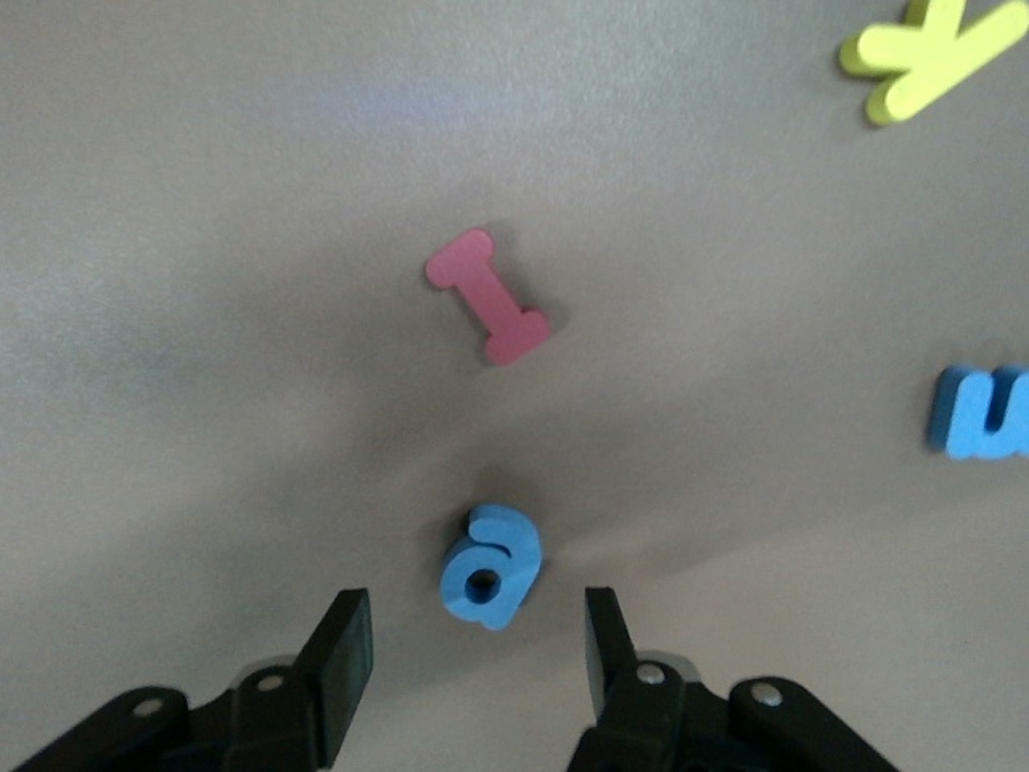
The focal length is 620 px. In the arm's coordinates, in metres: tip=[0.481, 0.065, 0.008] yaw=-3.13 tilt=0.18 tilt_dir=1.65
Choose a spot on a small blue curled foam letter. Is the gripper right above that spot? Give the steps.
Small blue curled foam letter: at (491, 570)
Going straight down, the gripper lands at: (477, 603)
Error right in the picture: about 0.004 m
Error up in the picture: about 0.007 m
Picture right, in the arm's axes = (cos(yaw), sin(yaw)) = (cos(-3.13), sin(-3.13)) = (-1.000, -0.012)
Picture up, in the arm's axes = (-sin(yaw), cos(yaw)) = (0.012, -1.000)
Move = error right * picture right + error up * picture up = 0.004 * (-1.000, -0.012) + 0.007 * (0.012, -1.000) = (-0.004, -0.007) m
Target = tip + move = (0.481, 0.065) + (-0.004, -0.007) = (0.477, 0.058) m
Length of the move = sqrt((-0.004)^2 + (-0.007)^2) = 0.008 m
Lined up (within 0.02 m)? 0.008 < 0.02, so yes
